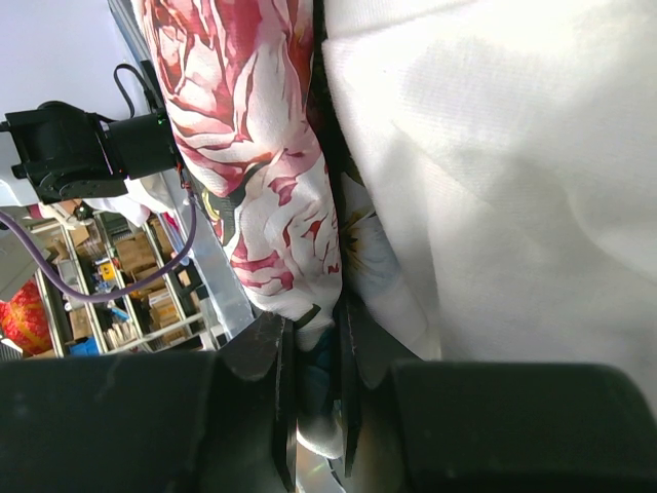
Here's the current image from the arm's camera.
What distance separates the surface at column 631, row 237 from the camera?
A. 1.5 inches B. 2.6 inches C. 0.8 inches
B
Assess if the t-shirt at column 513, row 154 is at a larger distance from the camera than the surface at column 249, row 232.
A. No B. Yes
A
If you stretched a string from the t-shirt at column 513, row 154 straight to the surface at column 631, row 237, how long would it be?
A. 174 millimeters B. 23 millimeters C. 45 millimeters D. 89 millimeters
B
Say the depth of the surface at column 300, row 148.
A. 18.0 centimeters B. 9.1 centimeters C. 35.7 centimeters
B
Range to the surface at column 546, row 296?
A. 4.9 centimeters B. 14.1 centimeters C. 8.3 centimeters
C
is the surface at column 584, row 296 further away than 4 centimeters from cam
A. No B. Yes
B
